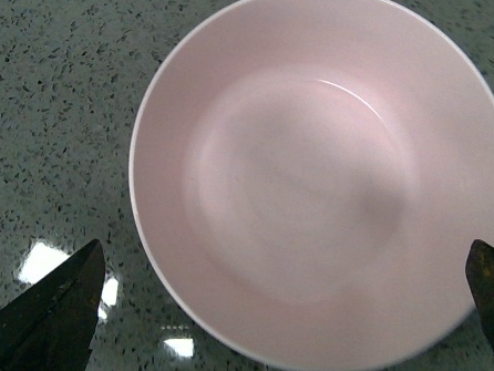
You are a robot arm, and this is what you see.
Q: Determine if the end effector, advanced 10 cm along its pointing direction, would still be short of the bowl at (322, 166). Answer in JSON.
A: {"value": false}
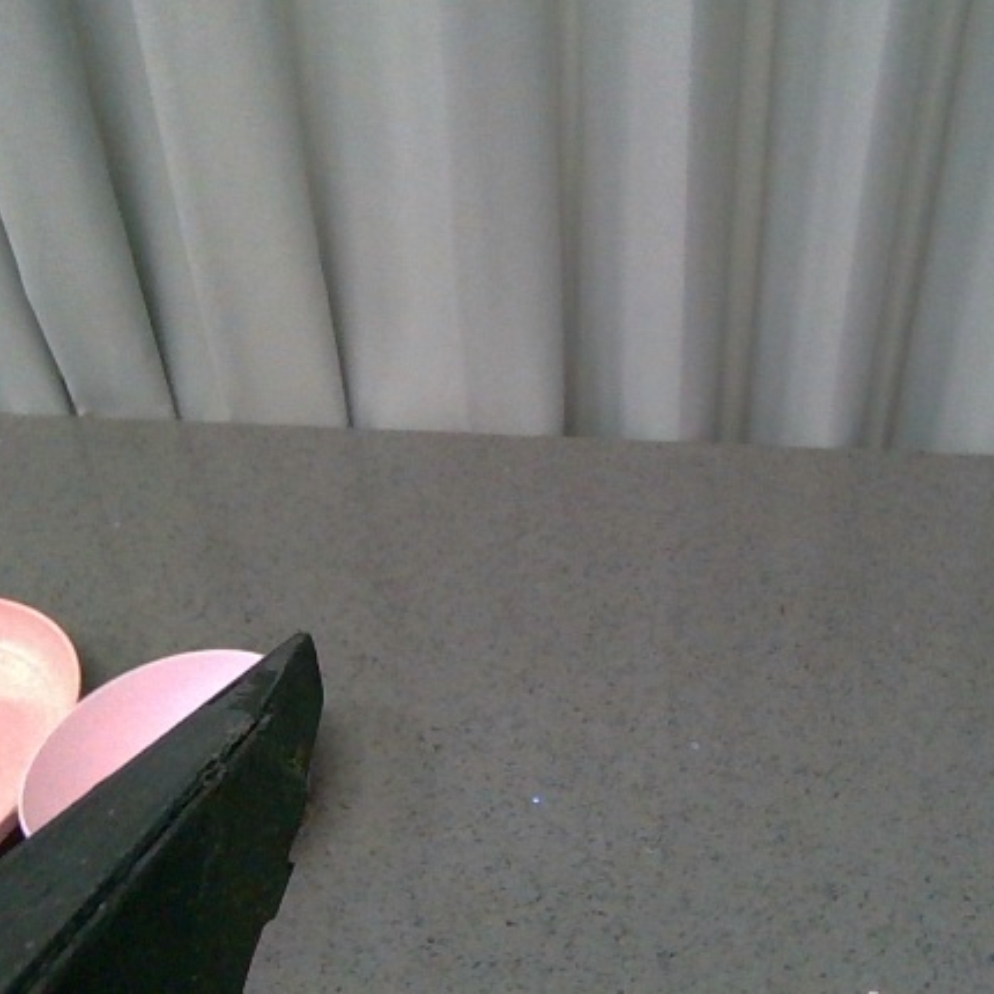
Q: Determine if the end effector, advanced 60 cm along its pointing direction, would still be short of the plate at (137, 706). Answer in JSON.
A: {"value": false}
